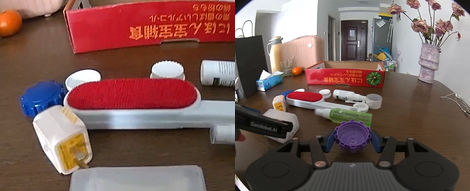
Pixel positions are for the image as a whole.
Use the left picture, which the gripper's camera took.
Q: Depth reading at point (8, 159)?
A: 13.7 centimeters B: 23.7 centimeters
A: B
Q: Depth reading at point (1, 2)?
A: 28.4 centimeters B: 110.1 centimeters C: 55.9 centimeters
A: C
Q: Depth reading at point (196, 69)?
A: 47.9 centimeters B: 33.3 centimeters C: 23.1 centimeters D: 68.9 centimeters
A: B
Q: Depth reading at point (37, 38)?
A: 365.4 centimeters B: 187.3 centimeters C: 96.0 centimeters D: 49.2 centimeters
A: D
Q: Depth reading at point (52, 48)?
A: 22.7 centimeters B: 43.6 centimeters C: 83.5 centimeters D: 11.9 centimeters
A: B
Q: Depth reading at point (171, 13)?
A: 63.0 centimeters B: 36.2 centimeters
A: B
